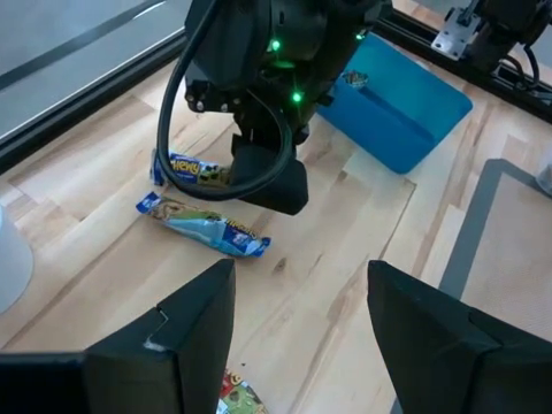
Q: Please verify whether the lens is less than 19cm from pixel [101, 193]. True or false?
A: false
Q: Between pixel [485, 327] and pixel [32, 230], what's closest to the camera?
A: pixel [485, 327]
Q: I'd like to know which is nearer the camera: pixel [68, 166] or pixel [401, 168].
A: pixel [68, 166]
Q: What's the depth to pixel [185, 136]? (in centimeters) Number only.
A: 43.4
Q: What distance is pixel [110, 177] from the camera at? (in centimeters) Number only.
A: 38.2
